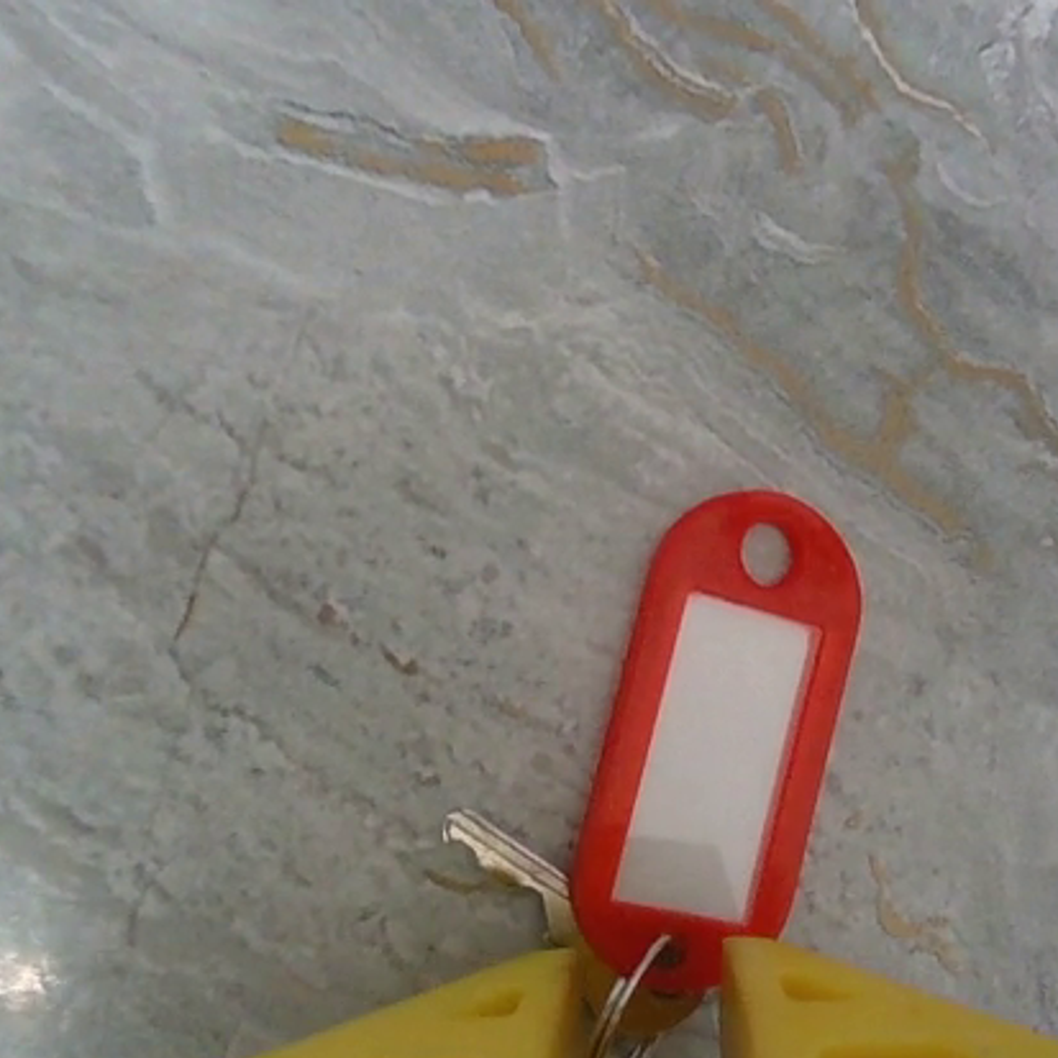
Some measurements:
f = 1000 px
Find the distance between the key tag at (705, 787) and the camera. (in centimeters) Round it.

10 cm

